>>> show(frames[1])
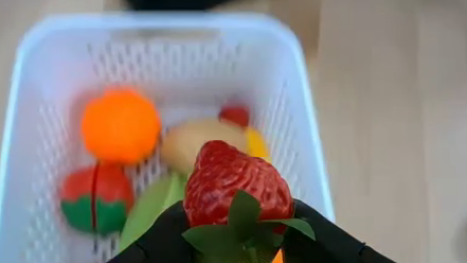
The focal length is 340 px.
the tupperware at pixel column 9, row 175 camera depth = 14.1 cm
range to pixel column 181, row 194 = 19.6 cm
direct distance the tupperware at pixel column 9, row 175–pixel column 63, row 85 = 7.5 cm
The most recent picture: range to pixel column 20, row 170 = 15.2 cm
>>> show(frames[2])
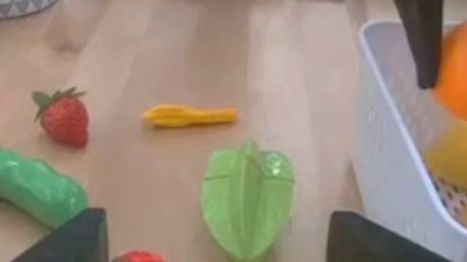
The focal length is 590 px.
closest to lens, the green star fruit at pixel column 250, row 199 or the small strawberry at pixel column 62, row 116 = the green star fruit
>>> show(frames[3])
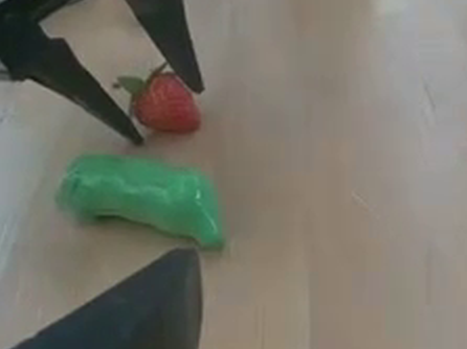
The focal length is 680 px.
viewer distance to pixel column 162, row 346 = 8.2 cm
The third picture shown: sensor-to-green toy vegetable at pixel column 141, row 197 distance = 30.6 cm
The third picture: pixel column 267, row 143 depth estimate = 35.0 cm
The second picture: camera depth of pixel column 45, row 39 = 52.0 cm
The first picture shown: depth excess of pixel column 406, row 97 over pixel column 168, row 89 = 6.5 cm
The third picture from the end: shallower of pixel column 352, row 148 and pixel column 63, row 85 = pixel column 63, row 85
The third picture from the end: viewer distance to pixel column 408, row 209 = 26.1 cm
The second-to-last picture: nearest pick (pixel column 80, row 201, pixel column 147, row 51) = pixel column 80, row 201
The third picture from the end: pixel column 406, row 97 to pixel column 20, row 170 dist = 29.3 cm
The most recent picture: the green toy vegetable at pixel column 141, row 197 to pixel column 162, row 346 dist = 22.6 cm
